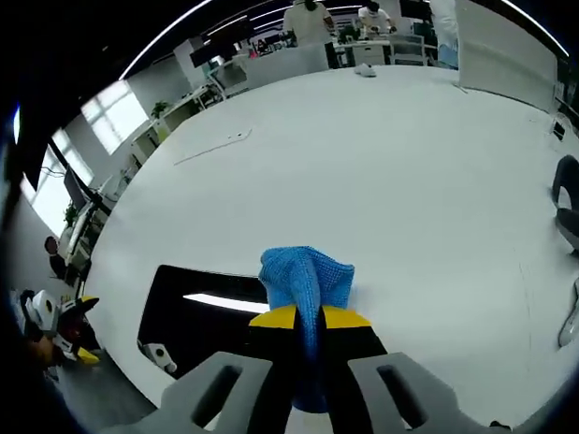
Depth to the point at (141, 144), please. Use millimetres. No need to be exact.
3615 mm
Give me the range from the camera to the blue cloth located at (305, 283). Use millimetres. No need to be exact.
110 mm
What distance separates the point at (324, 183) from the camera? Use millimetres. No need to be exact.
273 mm
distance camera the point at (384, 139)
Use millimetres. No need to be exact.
292 mm
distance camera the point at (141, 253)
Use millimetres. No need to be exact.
333 mm
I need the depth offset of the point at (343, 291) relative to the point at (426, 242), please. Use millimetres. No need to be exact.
-52 mm
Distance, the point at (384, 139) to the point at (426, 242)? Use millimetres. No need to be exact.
201 mm
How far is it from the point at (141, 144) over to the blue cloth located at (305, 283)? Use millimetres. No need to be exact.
5413 mm
